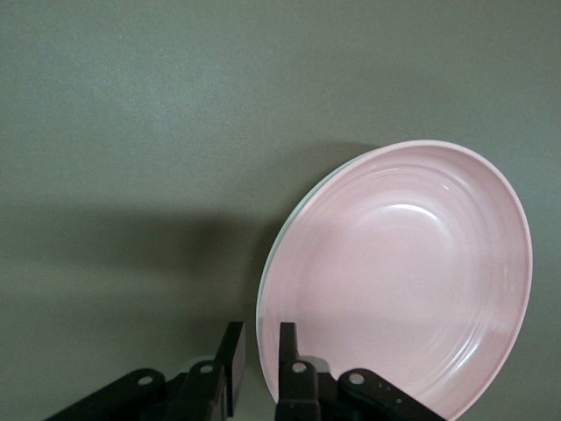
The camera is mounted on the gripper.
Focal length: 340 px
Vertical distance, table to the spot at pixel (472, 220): 0.023 meters
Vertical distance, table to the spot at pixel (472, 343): 0.022 meters
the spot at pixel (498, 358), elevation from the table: 0.030 meters
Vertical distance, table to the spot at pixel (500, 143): 0.000 meters
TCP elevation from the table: 0.051 meters
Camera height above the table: 0.200 meters
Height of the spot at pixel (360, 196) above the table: 0.020 meters
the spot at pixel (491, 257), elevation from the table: 0.023 meters
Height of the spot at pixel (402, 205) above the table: 0.018 meters
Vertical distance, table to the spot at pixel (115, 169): 0.000 meters
